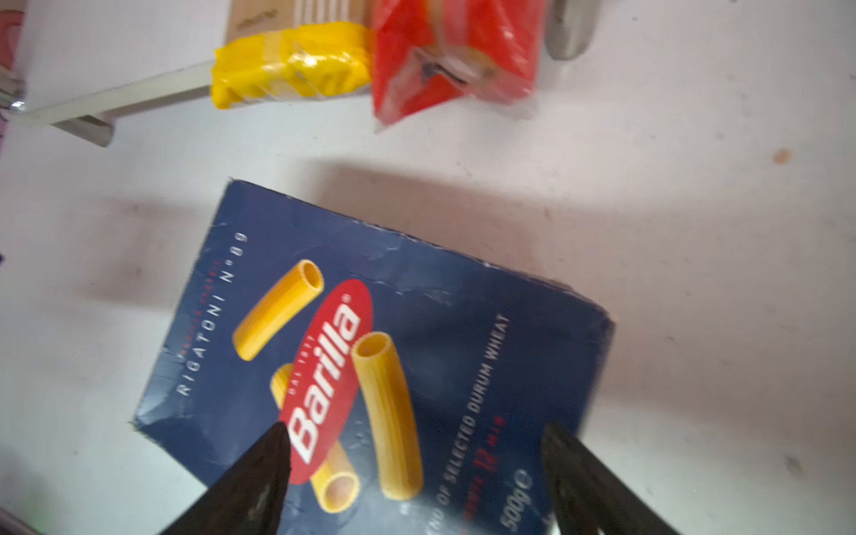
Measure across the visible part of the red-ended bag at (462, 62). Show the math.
Physical size ~ 6.4 cm
Endpoints: (373, 62), (537, 62)
Size in pixels = 537 - 373 = 164 px
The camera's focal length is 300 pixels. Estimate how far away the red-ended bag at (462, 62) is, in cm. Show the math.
Distance from the camera = focal length * physical size / size in pixels = 300 * 6.4 / 164 = 11.7 cm
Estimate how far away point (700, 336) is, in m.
0.149
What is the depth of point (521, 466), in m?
0.104
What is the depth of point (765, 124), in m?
0.153
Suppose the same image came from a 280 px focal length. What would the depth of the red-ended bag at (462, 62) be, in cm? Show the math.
Distance from the camera = focal length * physical size / size in pixels = 280 * 6.4 / 164 = 10.9 cm
